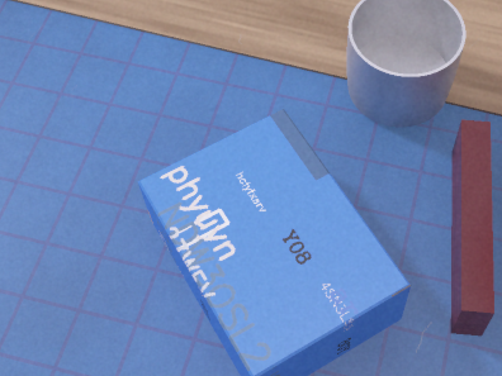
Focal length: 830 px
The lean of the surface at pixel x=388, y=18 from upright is 2°.
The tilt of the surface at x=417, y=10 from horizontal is 89°.
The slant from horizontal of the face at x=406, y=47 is 0°.
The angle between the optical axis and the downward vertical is 29°.
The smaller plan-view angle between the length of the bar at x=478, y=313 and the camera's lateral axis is 83°.
